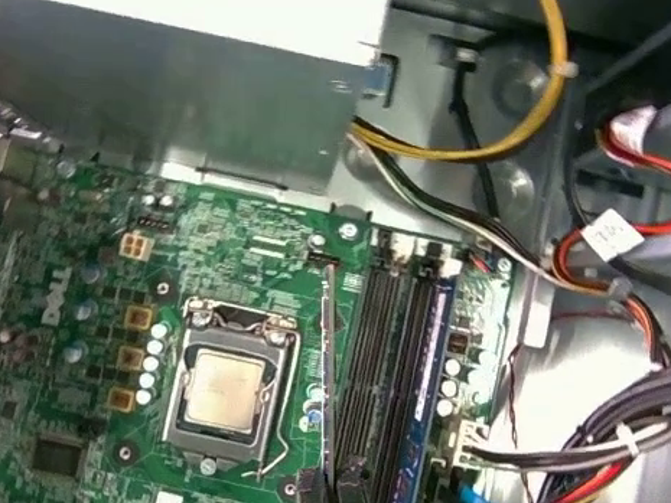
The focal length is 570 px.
Query: the depth at the processor socket @ (222, 394)?
[A] 520 mm
[B] 244 mm
[C] 356 mm
[D] 167 mm
Result: [B] 244 mm
Query: the depth at the spot at (121, 156)?
[A] 465 mm
[B] 266 mm
Result: [B] 266 mm
Query: the depth at the spot at (582, 61)?
[A] 286 mm
[B] 459 mm
[C] 1183 mm
[D] 737 mm
Result: [A] 286 mm
Query: the depth at the green motherboard @ (67, 391)?
[A] 245 mm
[B] 164 mm
Result: [A] 245 mm
